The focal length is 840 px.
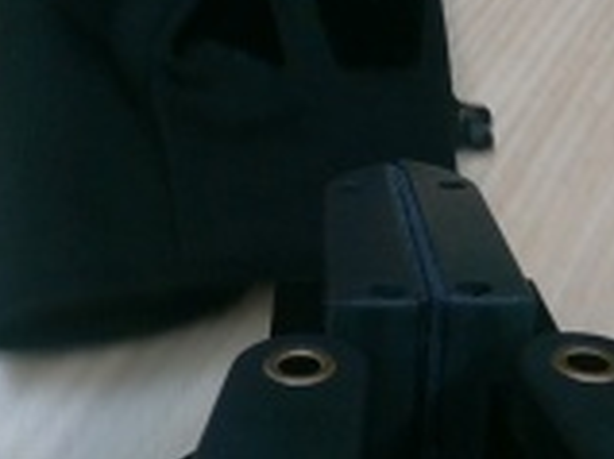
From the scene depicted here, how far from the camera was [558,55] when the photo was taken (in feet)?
0.632

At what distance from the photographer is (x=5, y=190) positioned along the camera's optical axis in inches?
5.83

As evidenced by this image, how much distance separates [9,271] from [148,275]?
0.076 feet

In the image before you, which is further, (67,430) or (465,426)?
(67,430)

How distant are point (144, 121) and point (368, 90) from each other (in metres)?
0.045

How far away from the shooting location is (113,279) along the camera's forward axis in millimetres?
141

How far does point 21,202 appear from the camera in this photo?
14.7 centimetres

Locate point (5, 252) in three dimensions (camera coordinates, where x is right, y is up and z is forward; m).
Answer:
(-0.051, -0.004, 0.143)

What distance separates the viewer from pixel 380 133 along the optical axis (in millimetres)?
164

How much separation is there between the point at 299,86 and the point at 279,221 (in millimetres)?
32

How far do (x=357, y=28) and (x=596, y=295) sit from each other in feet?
0.244

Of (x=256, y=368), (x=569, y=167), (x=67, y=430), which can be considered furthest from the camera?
(x=569, y=167)

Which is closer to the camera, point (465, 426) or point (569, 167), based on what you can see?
point (465, 426)

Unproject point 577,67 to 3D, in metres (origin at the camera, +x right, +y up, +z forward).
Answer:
(0.062, 0.037, 0.191)

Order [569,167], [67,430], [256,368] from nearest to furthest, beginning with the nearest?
[256,368] < [67,430] < [569,167]

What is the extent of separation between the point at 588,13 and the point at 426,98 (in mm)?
58

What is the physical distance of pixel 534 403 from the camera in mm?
71

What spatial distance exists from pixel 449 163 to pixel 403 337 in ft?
0.298

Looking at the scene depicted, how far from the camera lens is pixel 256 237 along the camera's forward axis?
0.149 meters

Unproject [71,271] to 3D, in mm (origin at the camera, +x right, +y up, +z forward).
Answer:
(-39, -7, 141)

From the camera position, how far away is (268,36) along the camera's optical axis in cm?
17.6

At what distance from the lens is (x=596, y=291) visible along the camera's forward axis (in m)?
0.167

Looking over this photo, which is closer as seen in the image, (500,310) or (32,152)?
(500,310)
